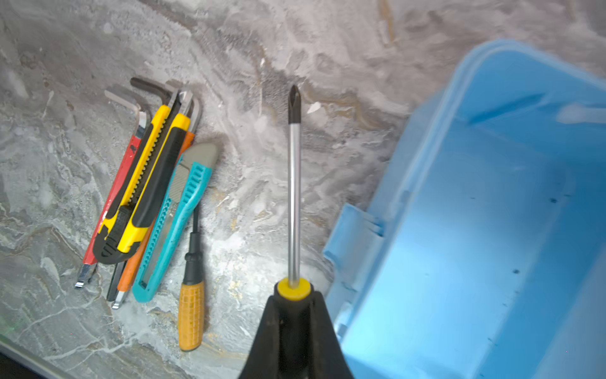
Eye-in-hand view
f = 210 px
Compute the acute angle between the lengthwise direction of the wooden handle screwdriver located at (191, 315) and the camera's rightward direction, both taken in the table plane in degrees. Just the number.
90
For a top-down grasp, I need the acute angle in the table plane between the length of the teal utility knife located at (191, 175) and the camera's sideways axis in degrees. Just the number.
63
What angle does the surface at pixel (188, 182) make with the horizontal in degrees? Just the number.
6
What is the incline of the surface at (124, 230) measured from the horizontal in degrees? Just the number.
3
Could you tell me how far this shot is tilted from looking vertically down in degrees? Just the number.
3
